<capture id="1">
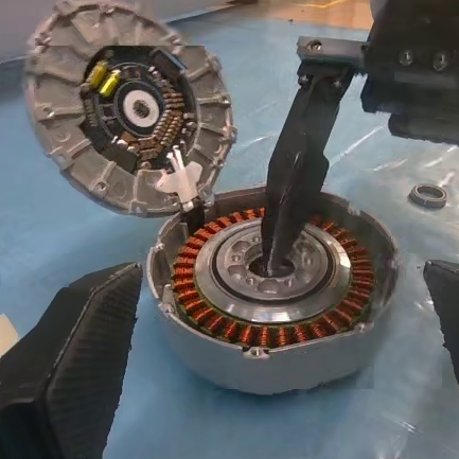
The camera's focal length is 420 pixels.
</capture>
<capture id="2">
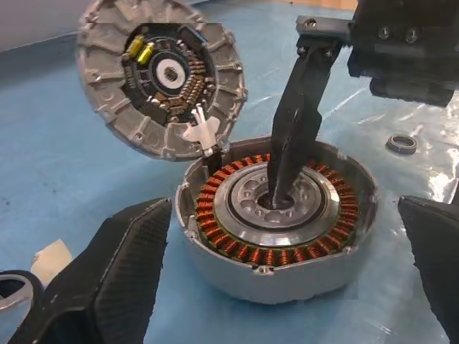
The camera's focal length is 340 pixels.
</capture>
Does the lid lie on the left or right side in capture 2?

left

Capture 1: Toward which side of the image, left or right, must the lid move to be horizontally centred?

right

